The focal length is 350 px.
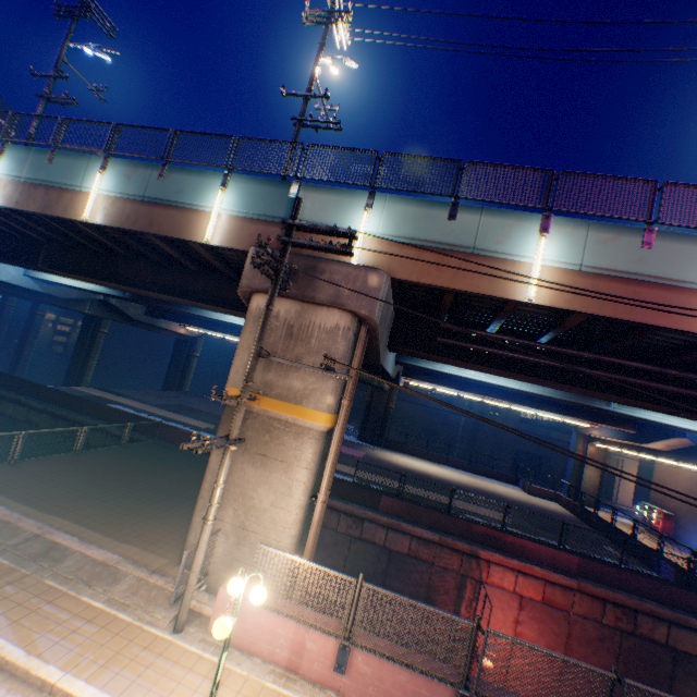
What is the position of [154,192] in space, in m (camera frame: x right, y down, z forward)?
(-6.80, -5.47, 12.20)

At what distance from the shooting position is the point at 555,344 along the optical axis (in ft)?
40.6

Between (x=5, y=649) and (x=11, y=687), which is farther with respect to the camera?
(x=5, y=649)

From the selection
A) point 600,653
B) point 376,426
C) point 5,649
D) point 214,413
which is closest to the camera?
point 5,649

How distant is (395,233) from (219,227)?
19.2 feet

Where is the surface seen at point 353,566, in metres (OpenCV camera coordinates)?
(0.24, 10.73, 17.12)

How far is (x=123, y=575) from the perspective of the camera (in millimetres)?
8422

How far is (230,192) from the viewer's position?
11.6 m

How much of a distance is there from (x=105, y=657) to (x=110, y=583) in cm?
203

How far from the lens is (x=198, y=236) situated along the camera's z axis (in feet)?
38.2

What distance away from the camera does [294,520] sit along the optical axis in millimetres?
9078

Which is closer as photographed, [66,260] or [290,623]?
[290,623]

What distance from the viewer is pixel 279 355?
9711 mm

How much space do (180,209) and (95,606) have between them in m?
11.2

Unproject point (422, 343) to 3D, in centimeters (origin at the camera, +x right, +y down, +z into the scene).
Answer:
(279, -19, 1322)

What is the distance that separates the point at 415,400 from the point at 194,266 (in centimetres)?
3982

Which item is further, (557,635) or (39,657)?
(557,635)

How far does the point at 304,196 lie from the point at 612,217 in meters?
8.70

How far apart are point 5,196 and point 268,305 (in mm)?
13505

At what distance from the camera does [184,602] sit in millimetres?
7430

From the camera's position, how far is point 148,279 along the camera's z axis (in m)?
15.8

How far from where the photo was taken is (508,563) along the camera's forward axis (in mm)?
15781

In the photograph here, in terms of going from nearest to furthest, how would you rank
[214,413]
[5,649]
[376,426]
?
[5,649], [214,413], [376,426]
